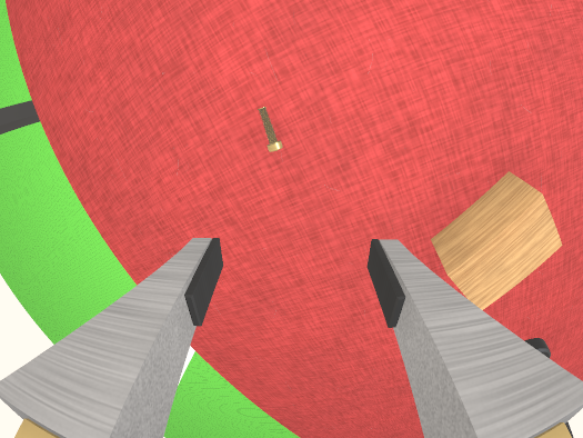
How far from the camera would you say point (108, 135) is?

About 0.192 m.

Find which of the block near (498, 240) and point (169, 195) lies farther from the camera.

Point (169, 195).

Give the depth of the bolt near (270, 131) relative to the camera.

About 0.166 m.

